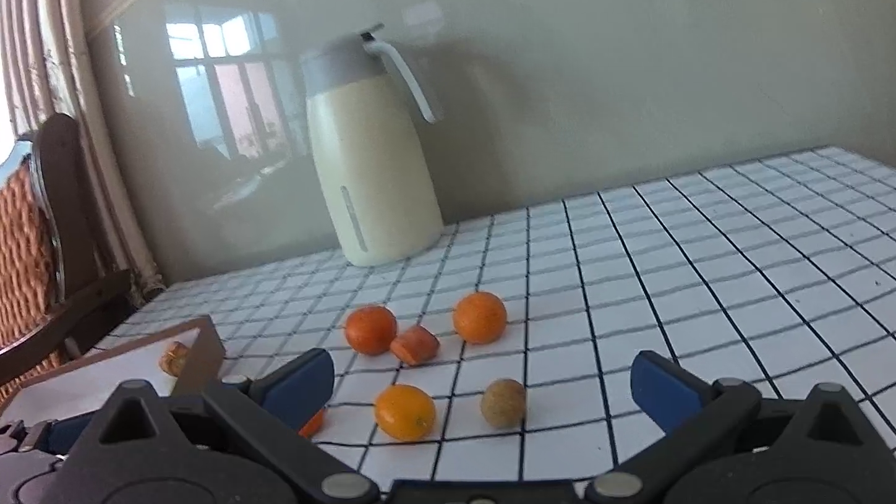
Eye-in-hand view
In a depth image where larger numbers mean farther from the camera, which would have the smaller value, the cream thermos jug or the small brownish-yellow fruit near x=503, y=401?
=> the small brownish-yellow fruit
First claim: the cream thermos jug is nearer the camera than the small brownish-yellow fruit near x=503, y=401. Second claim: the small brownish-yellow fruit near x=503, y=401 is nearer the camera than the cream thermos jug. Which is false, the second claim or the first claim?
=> the first claim
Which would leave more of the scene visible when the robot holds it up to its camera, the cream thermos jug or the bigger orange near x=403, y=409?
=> the bigger orange
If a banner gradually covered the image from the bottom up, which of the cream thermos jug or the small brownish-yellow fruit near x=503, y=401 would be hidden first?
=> the small brownish-yellow fruit
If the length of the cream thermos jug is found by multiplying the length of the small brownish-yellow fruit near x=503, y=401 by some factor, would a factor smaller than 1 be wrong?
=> yes
